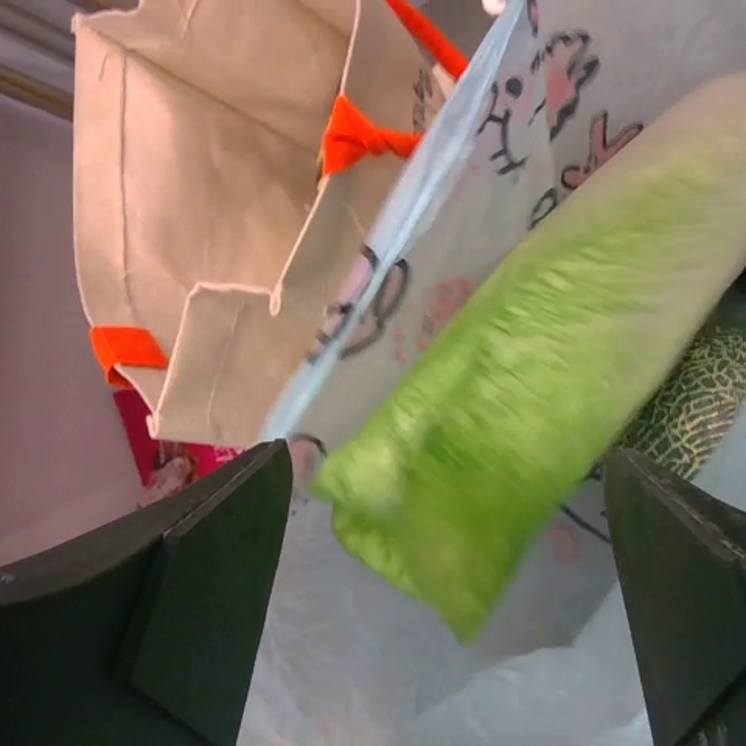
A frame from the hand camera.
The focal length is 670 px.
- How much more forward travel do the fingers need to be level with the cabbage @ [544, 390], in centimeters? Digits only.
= 6.1
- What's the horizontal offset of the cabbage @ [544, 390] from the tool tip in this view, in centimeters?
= 3.3 right
